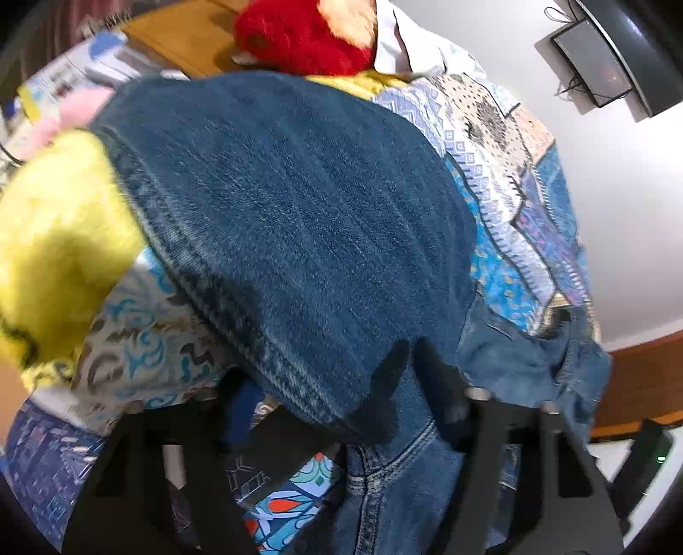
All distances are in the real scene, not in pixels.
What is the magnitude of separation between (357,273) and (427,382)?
0.05 meters

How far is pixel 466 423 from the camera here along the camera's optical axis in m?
0.07

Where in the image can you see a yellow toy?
(51, 238)

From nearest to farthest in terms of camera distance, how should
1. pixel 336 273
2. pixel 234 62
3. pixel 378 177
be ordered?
pixel 336 273 < pixel 378 177 < pixel 234 62

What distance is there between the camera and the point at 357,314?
10.8 cm

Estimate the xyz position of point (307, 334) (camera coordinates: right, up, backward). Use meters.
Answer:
(-0.012, -0.021, -0.091)

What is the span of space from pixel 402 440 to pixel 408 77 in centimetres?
41.1

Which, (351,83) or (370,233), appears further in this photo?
(351,83)

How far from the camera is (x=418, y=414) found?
0.439 ft

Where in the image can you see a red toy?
[298, 38]

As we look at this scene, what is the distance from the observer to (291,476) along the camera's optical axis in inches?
4.81

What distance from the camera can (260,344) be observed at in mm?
82

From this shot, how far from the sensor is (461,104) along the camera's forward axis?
1.001 feet

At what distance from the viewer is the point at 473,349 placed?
204mm

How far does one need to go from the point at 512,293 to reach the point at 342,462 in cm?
27.4

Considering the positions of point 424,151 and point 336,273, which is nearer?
point 336,273

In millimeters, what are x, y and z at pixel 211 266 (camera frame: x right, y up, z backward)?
(-40, 2, -74)

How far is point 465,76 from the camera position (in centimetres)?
35.4

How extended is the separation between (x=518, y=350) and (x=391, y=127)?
0.26m
